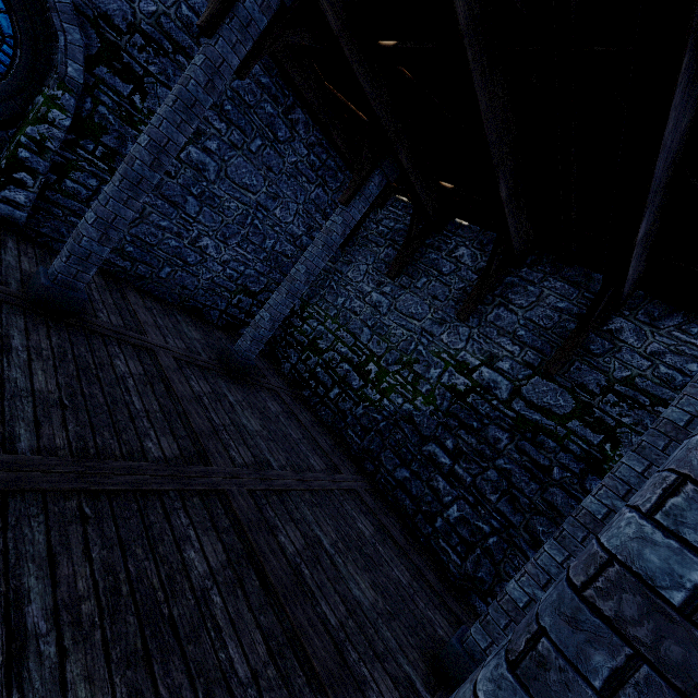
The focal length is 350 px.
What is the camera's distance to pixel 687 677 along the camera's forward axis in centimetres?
87

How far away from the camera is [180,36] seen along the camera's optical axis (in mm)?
6160

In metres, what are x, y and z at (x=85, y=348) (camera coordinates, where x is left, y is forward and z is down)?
(3.46, 4.58, -0.01)

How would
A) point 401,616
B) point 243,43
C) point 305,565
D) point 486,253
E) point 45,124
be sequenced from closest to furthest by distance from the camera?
1. point 305,565
2. point 401,616
3. point 243,43
4. point 45,124
5. point 486,253

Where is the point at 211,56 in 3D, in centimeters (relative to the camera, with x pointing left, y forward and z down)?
(173, 438, -368)

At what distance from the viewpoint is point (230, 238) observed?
340 inches

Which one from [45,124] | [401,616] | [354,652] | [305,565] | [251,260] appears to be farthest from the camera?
[251,260]

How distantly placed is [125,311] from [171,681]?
584 centimetres

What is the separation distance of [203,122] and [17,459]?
6963mm

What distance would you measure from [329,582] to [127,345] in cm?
443

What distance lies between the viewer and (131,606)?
2367 mm

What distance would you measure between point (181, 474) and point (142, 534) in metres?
0.87

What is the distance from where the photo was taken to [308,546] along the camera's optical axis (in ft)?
13.6

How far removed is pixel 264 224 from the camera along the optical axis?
29.5 feet

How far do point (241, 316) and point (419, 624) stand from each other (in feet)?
27.1

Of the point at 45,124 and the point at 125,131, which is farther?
the point at 125,131

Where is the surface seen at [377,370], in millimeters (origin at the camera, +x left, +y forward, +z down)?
(-698, 8430, 514)

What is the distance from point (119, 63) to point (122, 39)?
0.35 meters

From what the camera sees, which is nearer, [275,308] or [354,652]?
[354,652]

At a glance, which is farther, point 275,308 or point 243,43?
point 275,308

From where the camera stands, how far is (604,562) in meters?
1.03

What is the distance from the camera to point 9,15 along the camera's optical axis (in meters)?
5.64

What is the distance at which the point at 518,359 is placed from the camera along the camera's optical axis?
687cm
